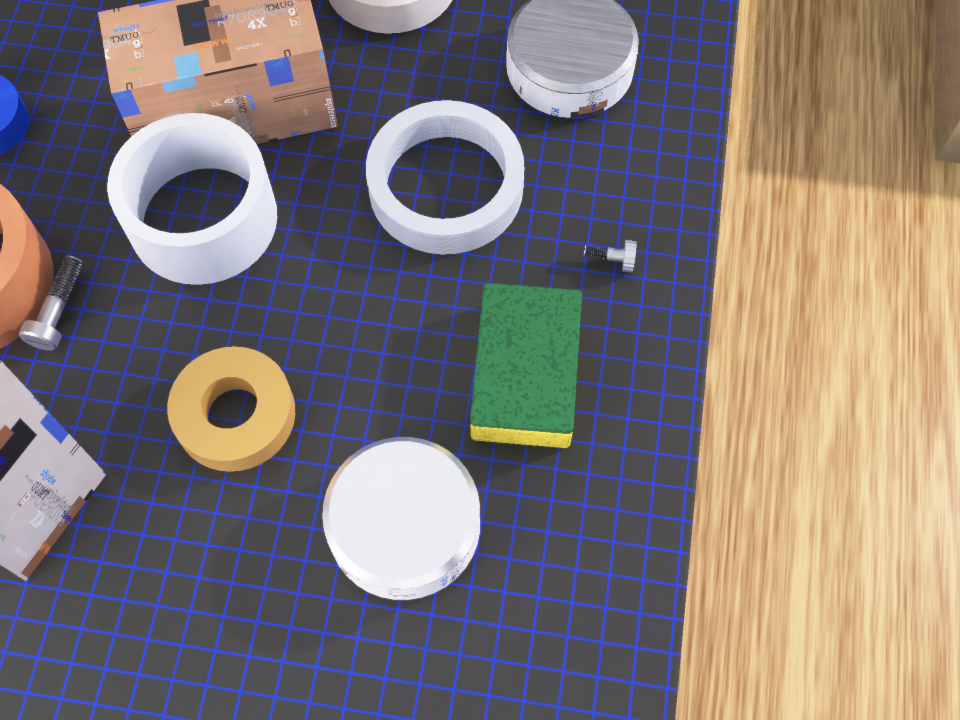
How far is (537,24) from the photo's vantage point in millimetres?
763

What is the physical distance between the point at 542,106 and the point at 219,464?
30.9 cm

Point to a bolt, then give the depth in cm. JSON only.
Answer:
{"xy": [52, 308], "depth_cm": 70.2}

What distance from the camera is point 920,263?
154.7cm

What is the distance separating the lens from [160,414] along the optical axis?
693mm

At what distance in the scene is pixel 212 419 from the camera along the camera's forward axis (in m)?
0.69

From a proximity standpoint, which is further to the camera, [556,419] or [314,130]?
[314,130]

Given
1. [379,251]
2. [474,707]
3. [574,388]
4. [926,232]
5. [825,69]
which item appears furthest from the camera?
[825,69]

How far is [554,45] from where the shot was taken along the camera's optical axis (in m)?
0.76

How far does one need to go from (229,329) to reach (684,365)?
0.28 metres

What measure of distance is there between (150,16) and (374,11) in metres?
0.15

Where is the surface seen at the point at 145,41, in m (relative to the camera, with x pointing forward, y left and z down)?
(0.702, 0.199, -0.190)

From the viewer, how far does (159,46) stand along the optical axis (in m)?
0.70

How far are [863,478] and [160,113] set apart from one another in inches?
39.91

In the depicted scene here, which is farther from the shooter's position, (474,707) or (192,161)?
(192,161)

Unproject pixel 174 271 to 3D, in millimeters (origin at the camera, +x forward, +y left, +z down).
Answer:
(714, 185, -54)

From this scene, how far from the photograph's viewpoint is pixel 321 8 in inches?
32.02

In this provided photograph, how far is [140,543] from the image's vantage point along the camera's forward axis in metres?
0.66
